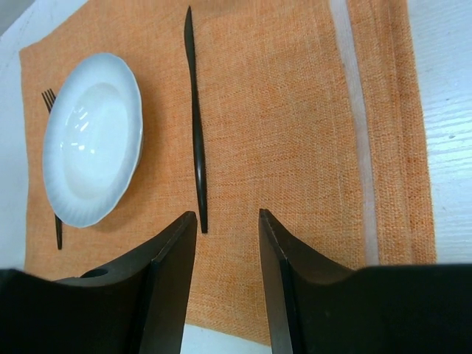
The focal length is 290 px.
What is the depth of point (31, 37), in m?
0.511
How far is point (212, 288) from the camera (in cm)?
22.2
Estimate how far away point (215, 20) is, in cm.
25.6
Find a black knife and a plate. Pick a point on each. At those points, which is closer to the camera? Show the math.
Black knife: pixel (197, 130), depth ≈ 25.7 cm
Plate: pixel (94, 130), depth ≈ 33.4 cm
Compare the depths: 25.7 < 33.4
Closer: black knife
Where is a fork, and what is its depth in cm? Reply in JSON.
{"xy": [48, 95], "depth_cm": 41.1}
